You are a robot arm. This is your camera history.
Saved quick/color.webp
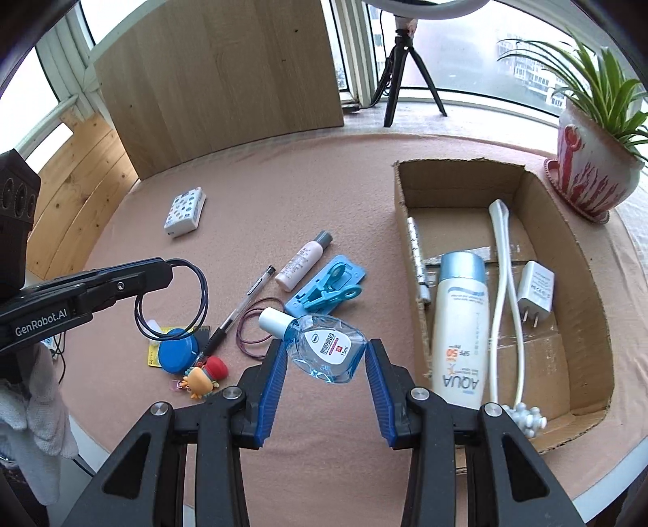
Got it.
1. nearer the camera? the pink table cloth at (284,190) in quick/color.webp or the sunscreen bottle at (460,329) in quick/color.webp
The sunscreen bottle is closest.
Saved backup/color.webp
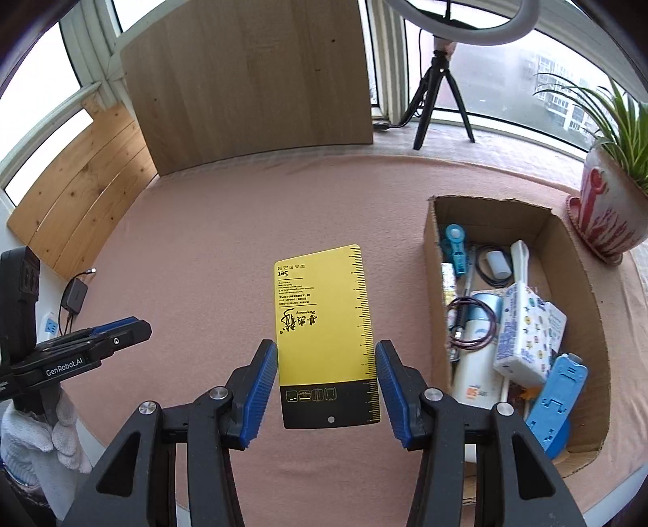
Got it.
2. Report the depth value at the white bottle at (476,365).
About 15.8 centimetres.
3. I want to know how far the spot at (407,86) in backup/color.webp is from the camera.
Its depth is about 38.0 centimetres.
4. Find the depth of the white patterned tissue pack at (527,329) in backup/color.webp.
Close to 13.7 centimetres.
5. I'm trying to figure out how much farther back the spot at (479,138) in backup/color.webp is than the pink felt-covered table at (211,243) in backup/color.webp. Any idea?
Close to 6.1 centimetres.
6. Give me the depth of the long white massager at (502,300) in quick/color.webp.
16.3 centimetres.
